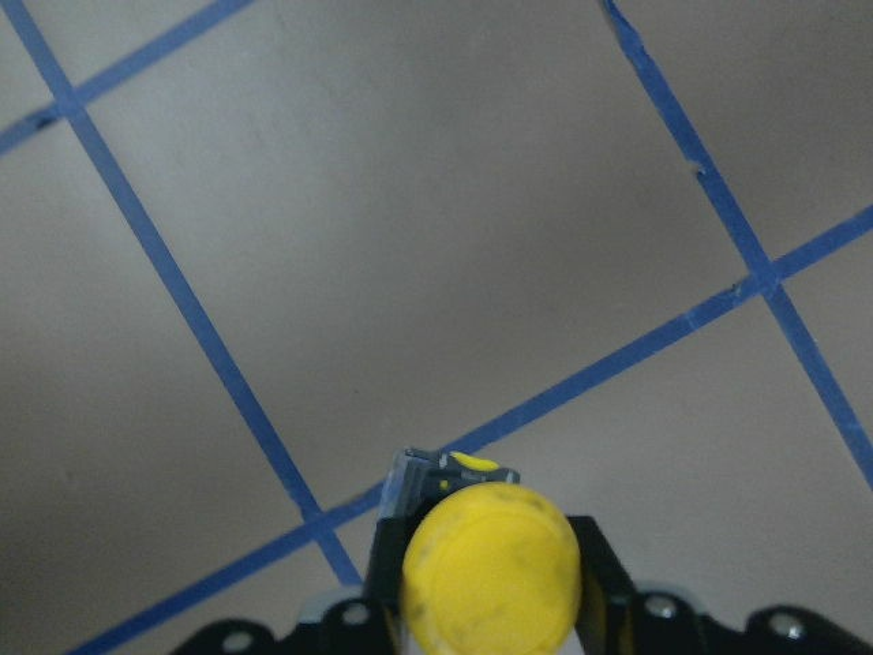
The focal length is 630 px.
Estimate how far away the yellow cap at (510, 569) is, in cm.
13.5
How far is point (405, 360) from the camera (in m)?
0.304
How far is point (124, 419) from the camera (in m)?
0.312
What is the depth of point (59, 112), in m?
0.307
